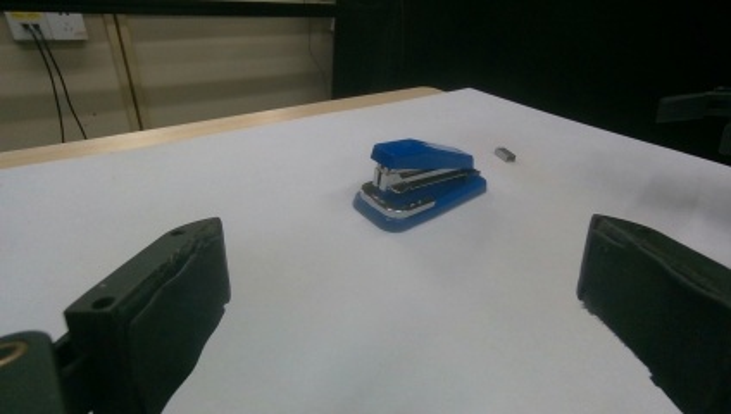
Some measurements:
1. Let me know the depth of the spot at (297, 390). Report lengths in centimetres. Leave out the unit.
17.9
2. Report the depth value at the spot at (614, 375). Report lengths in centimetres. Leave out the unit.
20.3
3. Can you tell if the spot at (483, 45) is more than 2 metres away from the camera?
No
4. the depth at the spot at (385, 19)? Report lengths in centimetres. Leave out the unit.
145.0
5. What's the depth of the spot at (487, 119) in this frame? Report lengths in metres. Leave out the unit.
0.566
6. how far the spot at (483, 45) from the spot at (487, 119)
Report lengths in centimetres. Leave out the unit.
68.6
